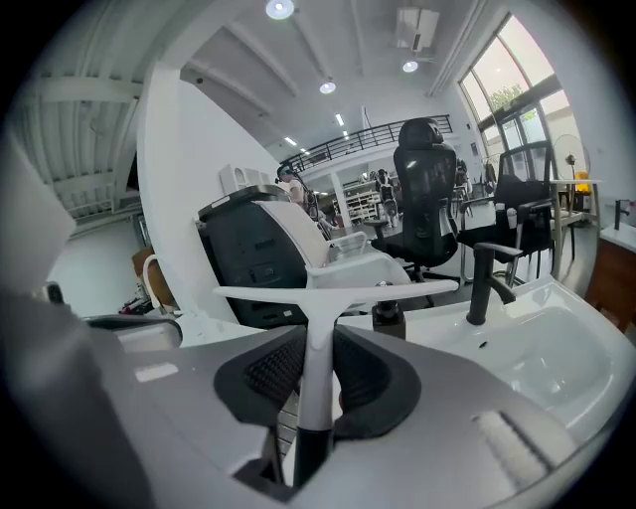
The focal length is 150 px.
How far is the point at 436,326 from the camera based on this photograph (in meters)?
0.27

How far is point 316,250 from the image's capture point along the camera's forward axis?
28.47 inches

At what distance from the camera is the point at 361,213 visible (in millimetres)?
5506

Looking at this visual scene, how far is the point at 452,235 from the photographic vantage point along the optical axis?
723 mm

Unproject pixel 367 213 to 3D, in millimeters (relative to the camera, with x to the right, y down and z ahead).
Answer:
(1746, -1475, 5442)

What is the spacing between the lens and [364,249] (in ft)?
3.36

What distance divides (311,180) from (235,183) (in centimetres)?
421.5

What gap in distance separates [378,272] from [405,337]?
27.9 centimetres

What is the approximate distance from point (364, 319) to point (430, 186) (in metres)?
0.77

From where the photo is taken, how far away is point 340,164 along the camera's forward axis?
5024 mm

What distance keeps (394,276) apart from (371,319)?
262mm

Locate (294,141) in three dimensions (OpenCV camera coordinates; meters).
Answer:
(-1.070, -4.470, 5.207)

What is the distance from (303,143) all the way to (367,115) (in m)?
2.65

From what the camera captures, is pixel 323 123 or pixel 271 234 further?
pixel 323 123

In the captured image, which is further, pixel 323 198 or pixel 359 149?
pixel 323 198

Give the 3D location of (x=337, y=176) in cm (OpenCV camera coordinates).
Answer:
(60.5, -282.0, 521.1)

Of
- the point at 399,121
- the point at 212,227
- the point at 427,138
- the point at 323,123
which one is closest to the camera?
the point at 427,138

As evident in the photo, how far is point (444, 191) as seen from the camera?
0.66 m

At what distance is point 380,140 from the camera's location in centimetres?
430.3

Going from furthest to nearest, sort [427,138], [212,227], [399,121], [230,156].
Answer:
[399,121], [230,156], [212,227], [427,138]

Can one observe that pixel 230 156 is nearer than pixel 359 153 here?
Yes

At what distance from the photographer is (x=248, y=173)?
2213 millimetres

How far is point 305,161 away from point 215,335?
6452 millimetres
